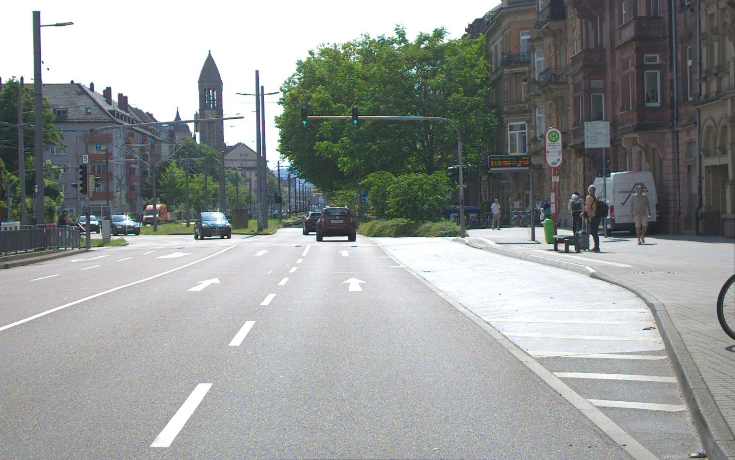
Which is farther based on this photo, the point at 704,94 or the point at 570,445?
the point at 704,94

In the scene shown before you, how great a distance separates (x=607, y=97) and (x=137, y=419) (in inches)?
2317

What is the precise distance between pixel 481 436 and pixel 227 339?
6.69 meters

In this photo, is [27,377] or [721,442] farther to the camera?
[27,377]

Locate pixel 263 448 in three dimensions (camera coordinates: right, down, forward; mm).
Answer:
(-642, 1394, 8261)

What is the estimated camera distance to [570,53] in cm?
7764

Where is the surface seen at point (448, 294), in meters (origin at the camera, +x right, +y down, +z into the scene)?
(1.46, 1.21, 23.09)

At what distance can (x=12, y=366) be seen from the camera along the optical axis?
12.4 metres

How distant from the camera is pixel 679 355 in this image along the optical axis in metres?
12.6

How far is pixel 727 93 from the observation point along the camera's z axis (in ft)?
150

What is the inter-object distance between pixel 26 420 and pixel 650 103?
45.5 meters

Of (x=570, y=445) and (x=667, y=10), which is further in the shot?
(x=667, y=10)

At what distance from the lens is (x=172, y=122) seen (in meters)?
58.3

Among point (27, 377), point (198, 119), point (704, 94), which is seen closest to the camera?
point (27, 377)

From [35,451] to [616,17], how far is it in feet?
189

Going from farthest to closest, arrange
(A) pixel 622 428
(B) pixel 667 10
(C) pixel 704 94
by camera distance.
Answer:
(B) pixel 667 10
(C) pixel 704 94
(A) pixel 622 428

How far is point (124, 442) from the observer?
840 centimetres

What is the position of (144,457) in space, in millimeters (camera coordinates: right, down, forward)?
(-1345, 1399, 7987)

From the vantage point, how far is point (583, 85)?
73141 millimetres

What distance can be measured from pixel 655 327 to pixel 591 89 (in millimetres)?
51183

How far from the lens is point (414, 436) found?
873cm

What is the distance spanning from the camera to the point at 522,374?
38.9 ft

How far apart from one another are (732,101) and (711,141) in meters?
2.98
